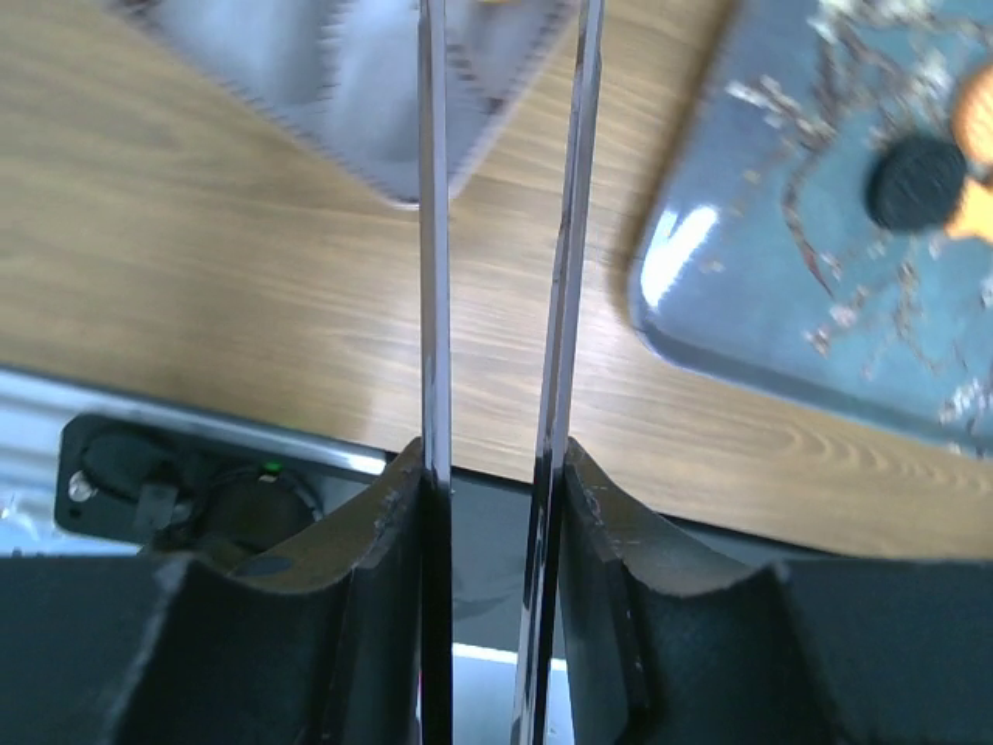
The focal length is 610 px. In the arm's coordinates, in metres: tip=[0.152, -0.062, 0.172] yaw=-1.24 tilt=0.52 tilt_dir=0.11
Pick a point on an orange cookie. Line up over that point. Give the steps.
Orange cookie: pixel (967, 132)
Where the gripper would land: (455, 289)
Gap right in the picture ≈ 0.246 m
Gap up in the picture ≈ 0.073 m
Picture right, in the arm's axes = (cos(yaw), sin(yaw)) = (cos(-1.24), sin(-1.24)) = (0.325, -0.946)
Picture up, in the arm's axes = (-sin(yaw), cos(yaw)) = (0.946, 0.325)
Move = gap right × picture right + gap up × picture up = 0.246 × (0.325, -0.946) + 0.073 × (0.946, 0.325) = (0.149, -0.209) m
New position = tip + move = (0.152, -0.062) + (0.149, -0.209) = (0.301, -0.271) m
Length of the move = √(0.149² + (-0.209)²) = 0.257 m
Lined up already (within 0.02 m)? 0.257 ≥ 0.02, so no
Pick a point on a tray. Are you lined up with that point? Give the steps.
Tray: pixel (761, 213)
Where the gripper would land: (455, 289)
Gap right in the picture ≈ 0.154 m
Gap up in the picture ≈ 0.035 m
Picture right, in the arm's axes = (cos(yaw), sin(yaw)) = (cos(-1.24), sin(-1.24)) = (0.325, -0.946)
Picture up, in the arm's axes = (-sin(yaw), cos(yaw)) = (0.946, 0.325)
Move = gap right × picture right + gap up × picture up = 0.154 × (0.325, -0.946) + 0.035 × (0.946, 0.325) = (0.083, -0.134) m
New position = tip + move = (0.152, -0.062) + (0.083, -0.134) = (0.235, -0.196) m
Length of the move = √(0.083² + (-0.134)²) = 0.158 m
Lined up (within 0.02 m)? 0.158 ≥ 0.02, so no
